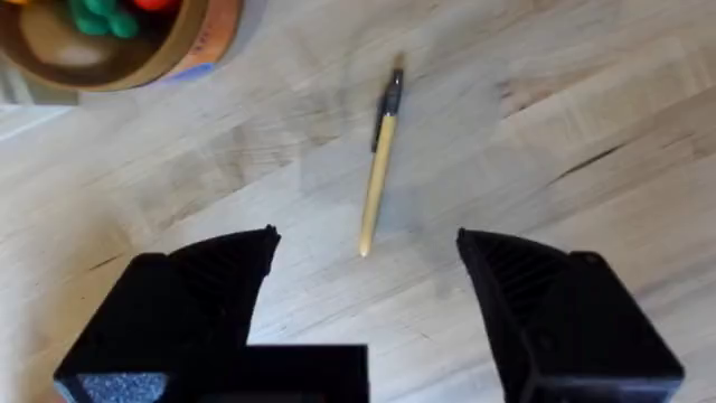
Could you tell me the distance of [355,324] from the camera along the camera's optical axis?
353mm

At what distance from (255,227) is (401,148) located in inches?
5.42

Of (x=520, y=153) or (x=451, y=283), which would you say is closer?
(x=520, y=153)

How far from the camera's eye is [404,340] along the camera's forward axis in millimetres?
352

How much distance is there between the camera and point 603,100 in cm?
29.1

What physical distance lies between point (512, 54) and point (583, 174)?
103 millimetres

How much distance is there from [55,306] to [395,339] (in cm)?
31.8

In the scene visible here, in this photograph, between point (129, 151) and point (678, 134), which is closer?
point (678, 134)

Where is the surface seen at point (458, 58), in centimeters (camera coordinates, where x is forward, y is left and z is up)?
(29.6, -6.9, 9.9)

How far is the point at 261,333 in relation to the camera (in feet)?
1.198

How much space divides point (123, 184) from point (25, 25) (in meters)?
0.147

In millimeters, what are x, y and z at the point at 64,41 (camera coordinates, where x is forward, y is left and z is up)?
(228, 167, 86)

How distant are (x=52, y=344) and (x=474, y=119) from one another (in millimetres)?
440

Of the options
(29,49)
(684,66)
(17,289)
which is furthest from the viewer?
(17,289)

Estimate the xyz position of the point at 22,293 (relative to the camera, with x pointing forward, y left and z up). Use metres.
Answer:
(0.383, 0.318, -0.092)

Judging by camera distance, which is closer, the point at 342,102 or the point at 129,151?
the point at 342,102

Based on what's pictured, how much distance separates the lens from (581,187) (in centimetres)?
30.6

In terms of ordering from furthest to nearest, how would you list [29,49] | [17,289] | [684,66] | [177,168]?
[17,289] > [177,168] > [684,66] > [29,49]

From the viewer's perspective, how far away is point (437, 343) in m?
0.349

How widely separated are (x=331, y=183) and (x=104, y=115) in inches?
7.70

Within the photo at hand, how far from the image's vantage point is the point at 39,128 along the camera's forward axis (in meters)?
0.344

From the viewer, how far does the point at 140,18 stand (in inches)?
9.15

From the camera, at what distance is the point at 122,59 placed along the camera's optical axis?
23.7cm
